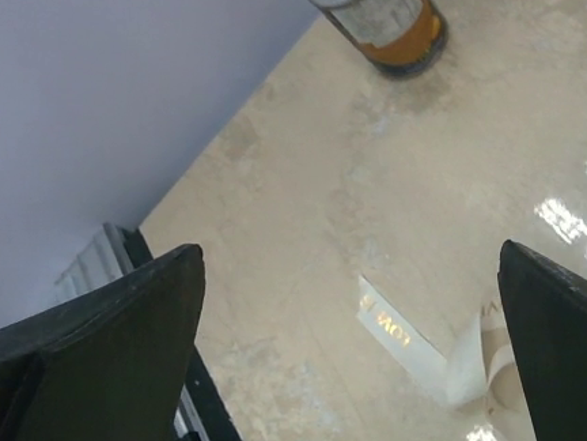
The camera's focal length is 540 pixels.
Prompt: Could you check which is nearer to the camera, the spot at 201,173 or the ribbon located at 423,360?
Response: the ribbon located at 423,360

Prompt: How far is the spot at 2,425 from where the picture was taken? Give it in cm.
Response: 7.0 centimeters

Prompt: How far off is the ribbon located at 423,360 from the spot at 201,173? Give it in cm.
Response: 30.6 centimeters

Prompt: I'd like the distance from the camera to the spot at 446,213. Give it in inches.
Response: 15.2 inches

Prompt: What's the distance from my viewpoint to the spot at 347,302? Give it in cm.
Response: 41.6 centimeters

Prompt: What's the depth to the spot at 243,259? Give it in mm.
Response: 494 millimeters

